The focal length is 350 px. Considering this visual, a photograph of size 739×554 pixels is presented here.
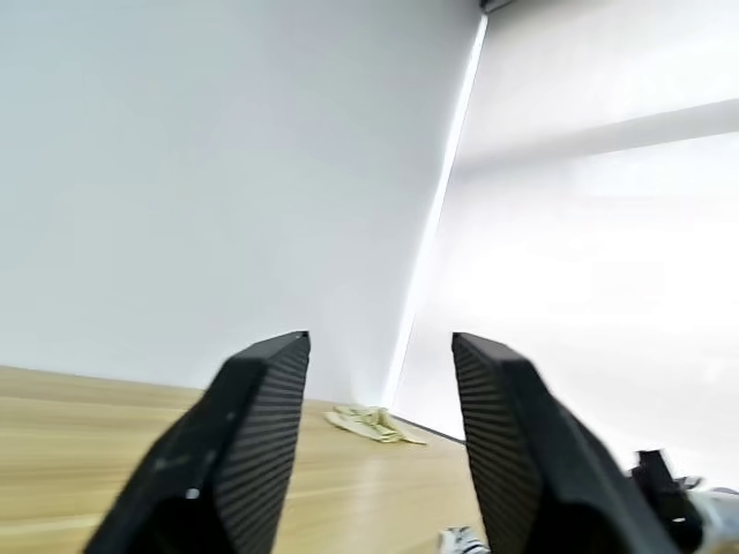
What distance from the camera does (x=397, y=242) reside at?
1.05 meters

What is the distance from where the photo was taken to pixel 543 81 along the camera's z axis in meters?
1.02

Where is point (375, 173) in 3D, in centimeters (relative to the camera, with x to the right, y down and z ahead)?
(0.6, -35.3, 95.9)

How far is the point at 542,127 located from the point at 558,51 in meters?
0.23

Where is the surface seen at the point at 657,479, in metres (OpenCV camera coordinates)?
(0.230, 0.144, 0.281)

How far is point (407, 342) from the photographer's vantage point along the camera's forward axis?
3.639ft

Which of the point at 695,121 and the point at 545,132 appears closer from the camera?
the point at 695,121

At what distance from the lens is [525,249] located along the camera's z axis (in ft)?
3.14

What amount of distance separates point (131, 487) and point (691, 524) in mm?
378

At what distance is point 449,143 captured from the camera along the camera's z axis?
1.14 m

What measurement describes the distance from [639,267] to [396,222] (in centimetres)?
60.9

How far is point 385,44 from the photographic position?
3.006 ft

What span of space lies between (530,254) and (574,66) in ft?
1.79

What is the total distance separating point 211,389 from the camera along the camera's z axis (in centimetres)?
6.6

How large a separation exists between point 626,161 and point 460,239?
0.44m

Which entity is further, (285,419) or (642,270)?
(642,270)

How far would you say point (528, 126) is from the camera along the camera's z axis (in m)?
1.02

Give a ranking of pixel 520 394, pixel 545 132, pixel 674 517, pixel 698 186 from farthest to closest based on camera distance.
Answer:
pixel 545 132, pixel 698 186, pixel 674 517, pixel 520 394

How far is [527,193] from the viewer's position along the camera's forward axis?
98.6cm

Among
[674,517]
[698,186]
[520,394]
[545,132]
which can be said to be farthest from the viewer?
[545,132]

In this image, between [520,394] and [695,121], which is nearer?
[520,394]

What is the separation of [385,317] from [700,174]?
2.669ft

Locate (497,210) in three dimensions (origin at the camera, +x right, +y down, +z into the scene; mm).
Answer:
(363, -269, 1029)
